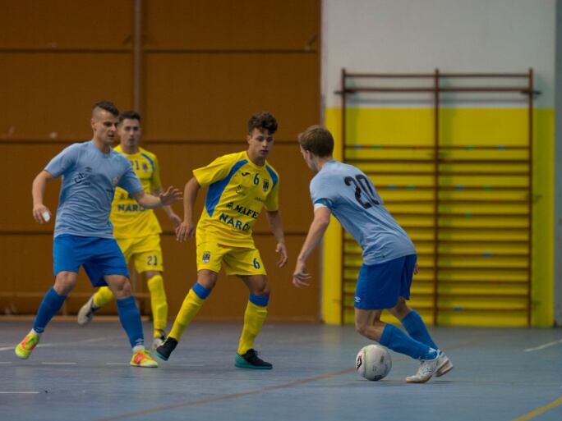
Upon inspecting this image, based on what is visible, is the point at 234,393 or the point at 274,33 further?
the point at 274,33

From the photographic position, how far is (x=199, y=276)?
1805cm

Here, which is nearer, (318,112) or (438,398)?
(438,398)

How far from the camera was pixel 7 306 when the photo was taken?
34.2 m

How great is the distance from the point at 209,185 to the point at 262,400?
5356 millimetres

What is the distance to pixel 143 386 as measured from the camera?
14.4 meters

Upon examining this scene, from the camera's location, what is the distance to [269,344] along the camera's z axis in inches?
954

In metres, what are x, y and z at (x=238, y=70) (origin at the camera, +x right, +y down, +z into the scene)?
(-0.62, -2.06, 33.91)

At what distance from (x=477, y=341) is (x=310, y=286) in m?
8.31

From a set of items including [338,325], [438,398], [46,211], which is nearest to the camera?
[438,398]

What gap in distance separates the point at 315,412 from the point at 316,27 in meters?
22.0

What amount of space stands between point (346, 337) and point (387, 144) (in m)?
6.89

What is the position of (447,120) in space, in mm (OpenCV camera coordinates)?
(2389, -1298, 33179)

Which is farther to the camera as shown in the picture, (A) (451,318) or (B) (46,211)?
(A) (451,318)

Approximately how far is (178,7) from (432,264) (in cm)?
537

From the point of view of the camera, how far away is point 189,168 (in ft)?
111

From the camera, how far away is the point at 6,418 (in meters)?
11.2

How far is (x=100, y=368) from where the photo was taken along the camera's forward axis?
17.5 m

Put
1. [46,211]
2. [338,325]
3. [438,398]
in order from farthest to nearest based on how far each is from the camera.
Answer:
[338,325] → [46,211] → [438,398]

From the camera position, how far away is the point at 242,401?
1292 centimetres

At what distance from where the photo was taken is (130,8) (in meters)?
34.1

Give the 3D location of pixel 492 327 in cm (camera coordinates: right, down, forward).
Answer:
(294, 162, 3215)

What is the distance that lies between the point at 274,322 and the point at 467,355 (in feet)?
40.7
